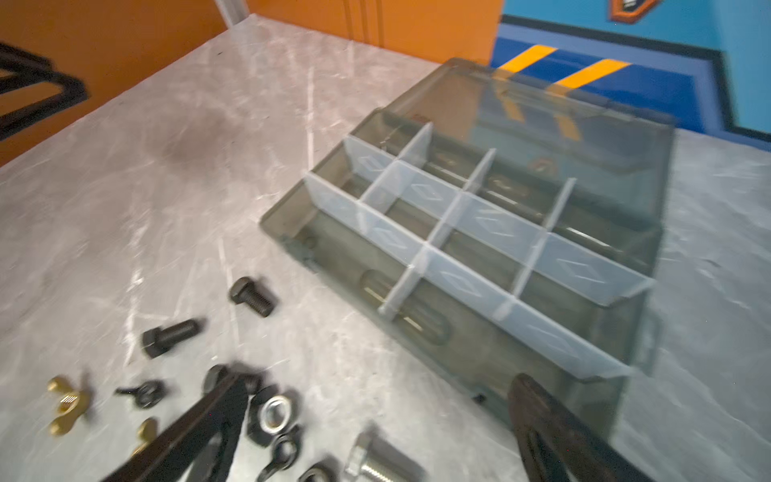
Relative move from jaws to the brass wing nut at pixel [73, 402]? In mm, please.
261 mm left, 140 mm down, 88 mm forward
For alignment with the dark screw at pixel [245, 293], is a left correction of the hand required?
yes
The dark screw at pixel [245, 293]: how far in front of the fingers, along the direction the hand points? In mm, please.
roughly 145 mm
